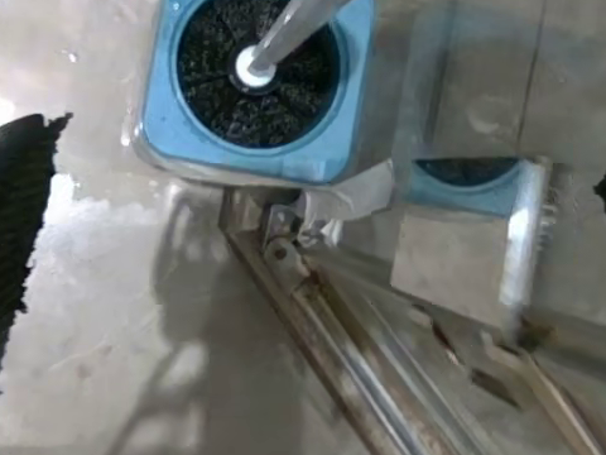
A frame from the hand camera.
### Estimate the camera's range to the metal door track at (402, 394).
564 mm

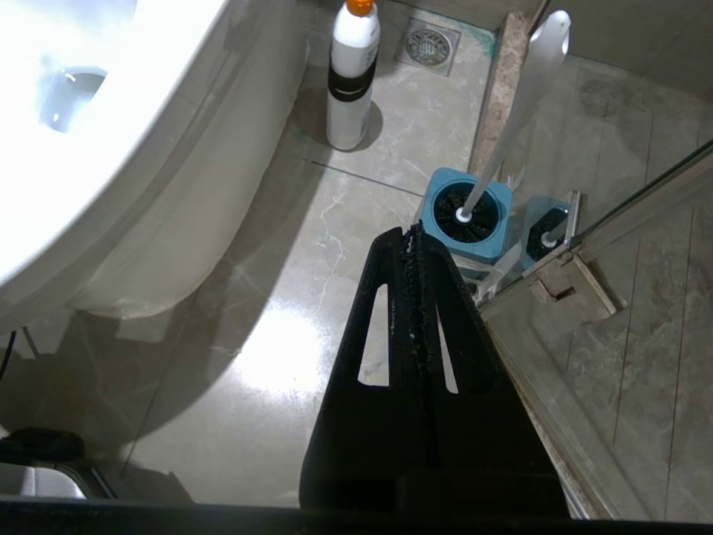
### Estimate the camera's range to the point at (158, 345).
657 mm

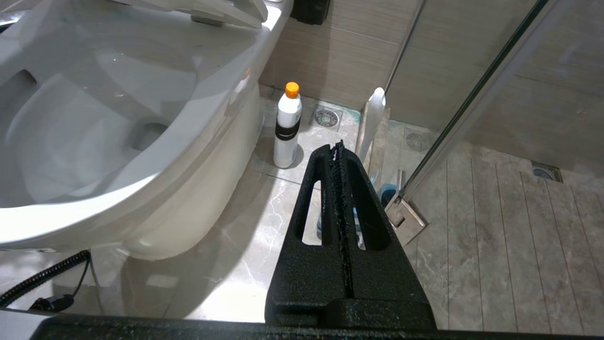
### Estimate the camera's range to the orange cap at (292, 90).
706 mm

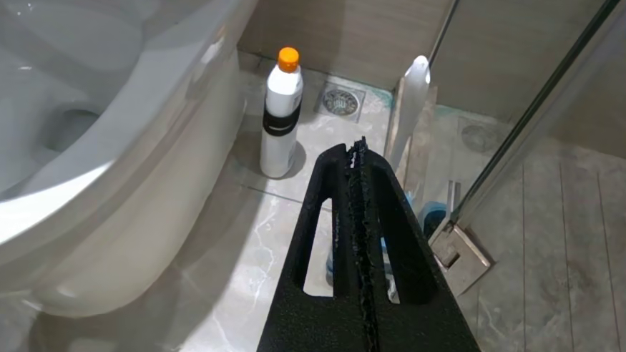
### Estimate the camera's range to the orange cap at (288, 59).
706 mm

